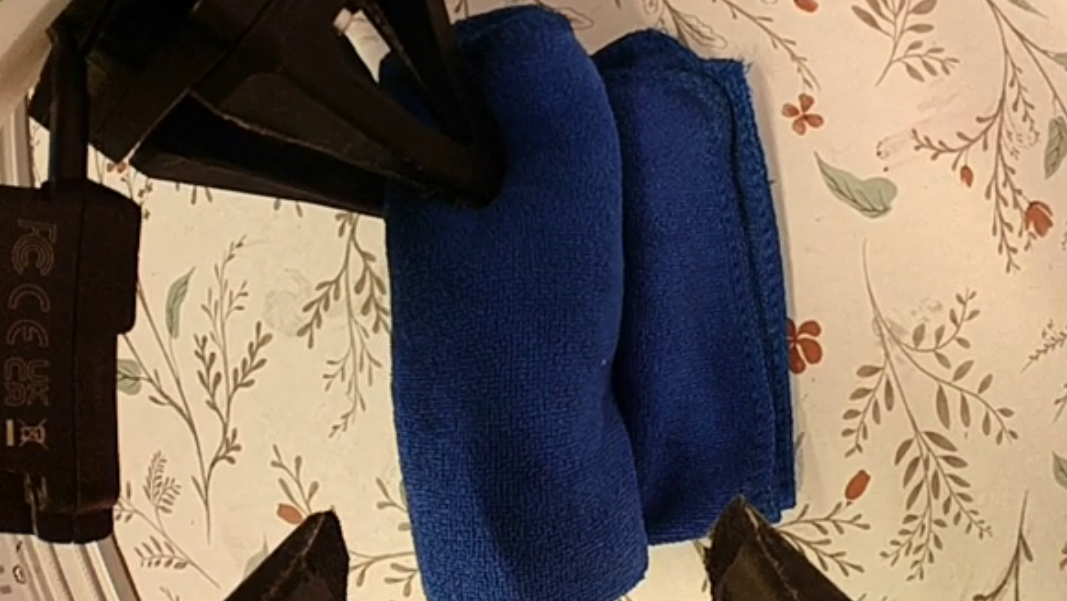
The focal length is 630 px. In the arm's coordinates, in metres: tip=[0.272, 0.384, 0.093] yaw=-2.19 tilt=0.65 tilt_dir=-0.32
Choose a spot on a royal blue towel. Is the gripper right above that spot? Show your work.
Royal blue towel: at (507, 289)
Going straight down, the gripper lands at: (560, 495)
Offset right in the picture: about -0.011 m
Offset up in the picture: about 0.045 m
Picture right, in the arm's axes = (cos(yaw), sin(yaw)) = (cos(-2.19), sin(-2.19)) = (-0.580, -0.814)
Picture up, in the arm's axes = (-sin(yaw), cos(yaw)) = (0.814, -0.580)
Move = offset right * picture right + offset up * picture up = -0.011 * (-0.580, -0.814) + 0.045 * (0.814, -0.580) = (0.043, -0.017) m
Target = tip + move = (0.272, 0.384) + (0.043, -0.017) = (0.315, 0.367) m
Distance to move = sqrt(0.043^2 + (-0.017)^2) = 0.046 m
Lined up (within 0.02 m)? 0.046 >= 0.02, so no
